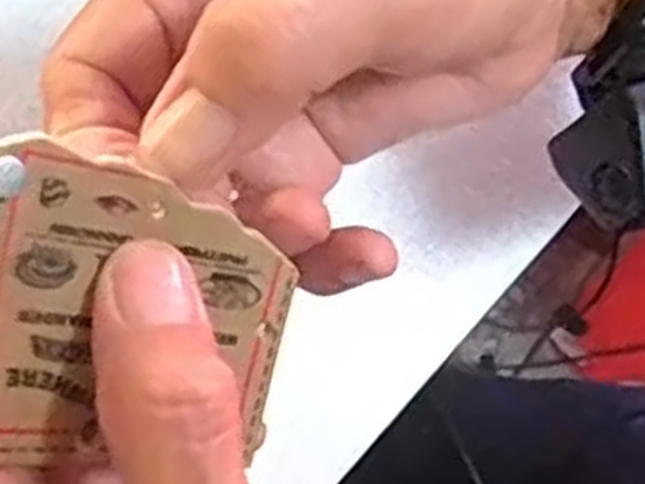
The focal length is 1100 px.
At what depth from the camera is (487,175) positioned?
32.0 centimetres

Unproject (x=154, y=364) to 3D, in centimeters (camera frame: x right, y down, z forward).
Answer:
(-2.8, 2.0, 17.9)

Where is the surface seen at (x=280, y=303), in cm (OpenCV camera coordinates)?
(-0.8, 1.2, 21.4)

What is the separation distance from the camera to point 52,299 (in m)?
0.19

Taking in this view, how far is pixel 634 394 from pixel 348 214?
0.22 m

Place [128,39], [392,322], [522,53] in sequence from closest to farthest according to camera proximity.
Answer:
[128,39] < [522,53] < [392,322]

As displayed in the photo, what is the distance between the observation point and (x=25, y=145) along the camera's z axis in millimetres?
179

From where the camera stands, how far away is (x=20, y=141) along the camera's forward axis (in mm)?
179

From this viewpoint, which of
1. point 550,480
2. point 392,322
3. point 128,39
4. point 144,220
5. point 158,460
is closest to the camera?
point 158,460

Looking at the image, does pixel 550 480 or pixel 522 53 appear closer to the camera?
pixel 522 53

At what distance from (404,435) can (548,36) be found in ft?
0.81

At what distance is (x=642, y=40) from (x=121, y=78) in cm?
12.4

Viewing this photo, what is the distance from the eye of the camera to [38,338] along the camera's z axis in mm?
187

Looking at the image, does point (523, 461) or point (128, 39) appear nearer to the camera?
point (128, 39)

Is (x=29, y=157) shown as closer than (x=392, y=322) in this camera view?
Yes

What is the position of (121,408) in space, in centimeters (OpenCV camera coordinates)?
(-3.3, 2.7, 17.7)

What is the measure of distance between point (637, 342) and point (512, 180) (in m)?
0.65

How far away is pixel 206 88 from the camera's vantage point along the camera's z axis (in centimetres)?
19.3

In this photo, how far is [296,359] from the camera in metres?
0.30

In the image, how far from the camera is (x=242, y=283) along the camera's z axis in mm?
209

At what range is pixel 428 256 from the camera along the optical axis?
31.0cm

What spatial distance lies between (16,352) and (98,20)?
7.1cm
